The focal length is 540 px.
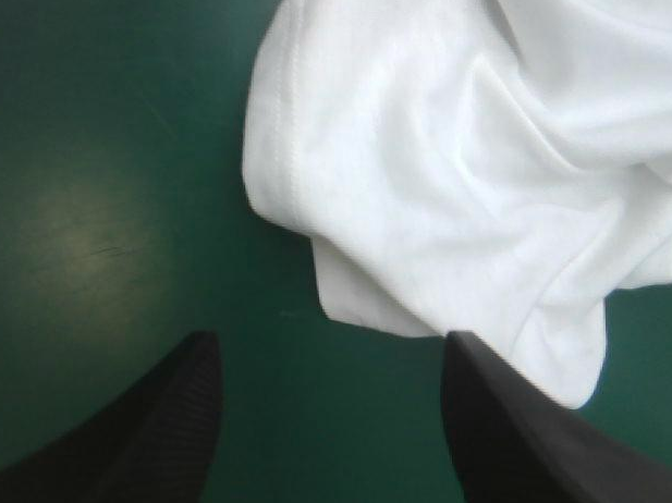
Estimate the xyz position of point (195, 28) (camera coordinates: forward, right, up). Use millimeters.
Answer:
(185, -49, 78)

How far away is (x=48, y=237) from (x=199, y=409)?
0.127 metres

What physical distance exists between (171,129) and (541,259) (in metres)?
0.143

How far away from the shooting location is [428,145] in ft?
0.602

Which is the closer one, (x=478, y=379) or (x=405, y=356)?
(x=478, y=379)

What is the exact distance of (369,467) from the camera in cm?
22.4

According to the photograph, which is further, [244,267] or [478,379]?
[244,267]

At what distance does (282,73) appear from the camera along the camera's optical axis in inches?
6.63

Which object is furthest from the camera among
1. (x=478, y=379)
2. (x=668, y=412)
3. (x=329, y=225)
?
(x=668, y=412)

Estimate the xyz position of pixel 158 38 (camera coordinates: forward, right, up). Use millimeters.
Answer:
(185, -62, 74)

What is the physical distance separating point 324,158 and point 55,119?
0.097 m

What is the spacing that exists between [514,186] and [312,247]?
0.254 ft

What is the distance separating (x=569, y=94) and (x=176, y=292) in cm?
15.9

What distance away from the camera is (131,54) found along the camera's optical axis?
186 millimetres

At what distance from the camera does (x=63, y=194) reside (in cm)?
19.4

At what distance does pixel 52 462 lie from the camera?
7.1 centimetres

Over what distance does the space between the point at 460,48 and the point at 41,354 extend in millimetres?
189

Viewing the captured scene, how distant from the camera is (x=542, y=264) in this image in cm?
20.0

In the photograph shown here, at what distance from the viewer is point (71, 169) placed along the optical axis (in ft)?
0.633

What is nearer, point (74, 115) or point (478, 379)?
point (478, 379)

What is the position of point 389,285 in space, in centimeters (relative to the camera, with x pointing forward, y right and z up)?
(18.6, 1.8, -1.2)

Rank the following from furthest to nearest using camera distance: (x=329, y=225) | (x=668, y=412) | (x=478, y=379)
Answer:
(x=668, y=412), (x=329, y=225), (x=478, y=379)

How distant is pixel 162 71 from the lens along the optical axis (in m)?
0.187
